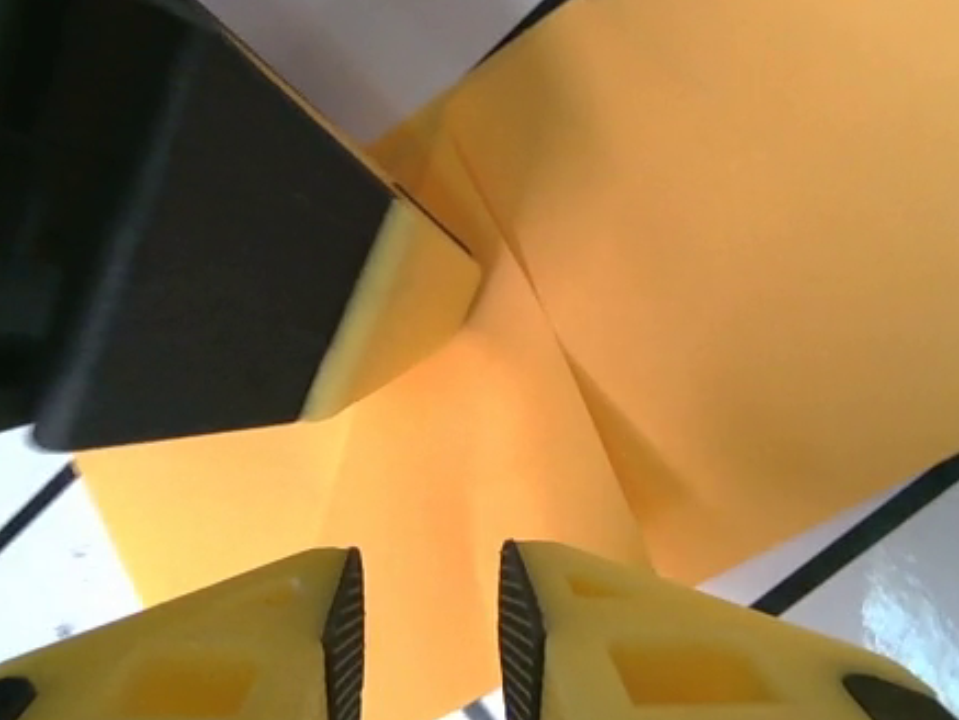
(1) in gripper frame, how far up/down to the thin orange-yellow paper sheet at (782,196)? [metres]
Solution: Up by 0.020 metres.
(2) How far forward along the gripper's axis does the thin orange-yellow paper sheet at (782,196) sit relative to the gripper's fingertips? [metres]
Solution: About 0.064 metres.
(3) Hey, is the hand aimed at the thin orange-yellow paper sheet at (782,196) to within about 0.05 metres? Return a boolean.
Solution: false
